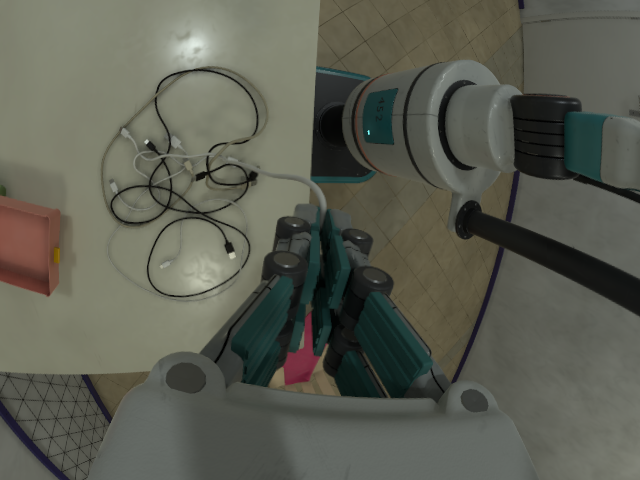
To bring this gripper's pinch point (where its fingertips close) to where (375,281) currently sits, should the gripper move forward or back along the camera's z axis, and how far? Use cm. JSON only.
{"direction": "back", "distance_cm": 5.5}

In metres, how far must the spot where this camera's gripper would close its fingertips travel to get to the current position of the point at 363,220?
1.380

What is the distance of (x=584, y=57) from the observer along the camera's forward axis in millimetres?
1135

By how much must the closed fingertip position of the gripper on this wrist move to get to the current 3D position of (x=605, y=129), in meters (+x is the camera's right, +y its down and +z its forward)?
(0.350, -0.145, 0.060)

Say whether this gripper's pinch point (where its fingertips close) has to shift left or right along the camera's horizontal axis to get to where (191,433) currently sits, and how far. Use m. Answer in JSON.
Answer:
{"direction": "left", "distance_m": 0.017}

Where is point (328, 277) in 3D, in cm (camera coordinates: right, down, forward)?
(0.3, 1.5, 11.8)

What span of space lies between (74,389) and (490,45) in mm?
3294

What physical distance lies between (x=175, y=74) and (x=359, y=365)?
50.1 centimetres

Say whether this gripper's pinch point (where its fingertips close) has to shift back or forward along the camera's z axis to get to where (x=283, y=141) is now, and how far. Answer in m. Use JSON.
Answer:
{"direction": "forward", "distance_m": 0.357}

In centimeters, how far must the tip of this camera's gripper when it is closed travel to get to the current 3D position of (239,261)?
43.0

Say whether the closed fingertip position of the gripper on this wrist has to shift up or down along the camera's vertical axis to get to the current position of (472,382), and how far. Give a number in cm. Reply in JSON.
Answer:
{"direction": "down", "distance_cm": 2.4}

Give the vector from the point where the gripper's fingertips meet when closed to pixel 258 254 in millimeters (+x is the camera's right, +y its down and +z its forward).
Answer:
(-118, 18, 411)

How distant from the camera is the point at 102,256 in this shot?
1.418 ft

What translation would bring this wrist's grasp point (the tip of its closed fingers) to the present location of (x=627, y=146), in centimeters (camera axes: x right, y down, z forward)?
(36.3, -12.1, 3.7)

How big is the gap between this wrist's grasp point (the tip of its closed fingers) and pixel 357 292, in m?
0.057

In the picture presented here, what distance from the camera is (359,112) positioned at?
655mm

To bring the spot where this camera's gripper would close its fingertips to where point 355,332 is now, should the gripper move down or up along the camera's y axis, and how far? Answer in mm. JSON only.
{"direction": "down", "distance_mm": 21}

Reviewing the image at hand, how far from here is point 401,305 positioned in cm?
185.5

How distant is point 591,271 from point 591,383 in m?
2.115

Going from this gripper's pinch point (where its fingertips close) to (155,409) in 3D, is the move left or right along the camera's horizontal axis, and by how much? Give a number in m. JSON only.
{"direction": "left", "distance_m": 0.024}
